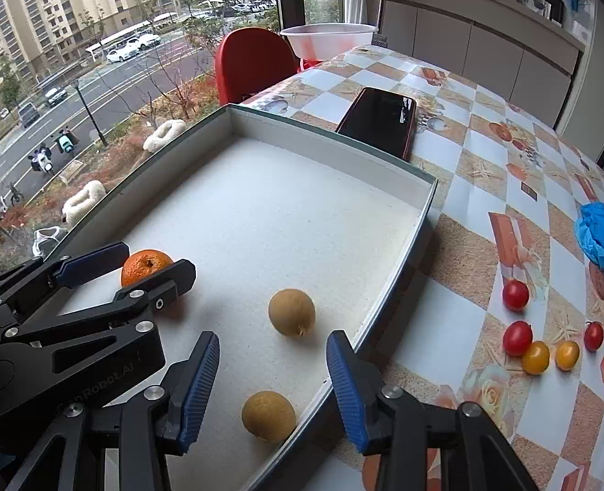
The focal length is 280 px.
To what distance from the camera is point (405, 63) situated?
1.471 feet

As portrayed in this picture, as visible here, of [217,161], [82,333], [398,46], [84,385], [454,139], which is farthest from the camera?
[398,46]

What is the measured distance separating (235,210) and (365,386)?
0.169 meters

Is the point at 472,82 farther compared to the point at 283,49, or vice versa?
the point at 283,49

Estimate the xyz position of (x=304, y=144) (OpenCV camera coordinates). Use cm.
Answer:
(0.4, -9.1, 24.4)

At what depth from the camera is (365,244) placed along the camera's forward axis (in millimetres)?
197

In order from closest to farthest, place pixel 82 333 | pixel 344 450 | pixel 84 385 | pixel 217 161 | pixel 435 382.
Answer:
pixel 84 385 → pixel 82 333 → pixel 344 450 → pixel 435 382 → pixel 217 161

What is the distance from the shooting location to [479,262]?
0.192 metres

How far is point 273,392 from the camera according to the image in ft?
0.398

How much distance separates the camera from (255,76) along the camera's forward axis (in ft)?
2.659

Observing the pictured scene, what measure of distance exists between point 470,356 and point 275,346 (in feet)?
0.422

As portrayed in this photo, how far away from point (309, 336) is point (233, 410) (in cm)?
6.1

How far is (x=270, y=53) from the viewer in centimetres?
80.4

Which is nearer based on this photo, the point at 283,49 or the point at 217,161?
the point at 217,161

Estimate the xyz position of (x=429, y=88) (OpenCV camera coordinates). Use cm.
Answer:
(21.8, -26.4, 38.5)

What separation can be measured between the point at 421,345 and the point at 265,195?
16.0 centimetres

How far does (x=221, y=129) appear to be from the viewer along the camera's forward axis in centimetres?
26.2

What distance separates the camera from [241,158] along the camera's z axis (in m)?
0.253

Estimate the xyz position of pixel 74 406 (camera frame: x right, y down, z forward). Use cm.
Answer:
(-6.8, 4.8, 5.4)

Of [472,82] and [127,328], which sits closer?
[127,328]

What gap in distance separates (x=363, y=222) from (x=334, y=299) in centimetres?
6.7

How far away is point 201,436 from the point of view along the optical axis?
0.399 feet

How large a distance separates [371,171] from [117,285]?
0.218 metres
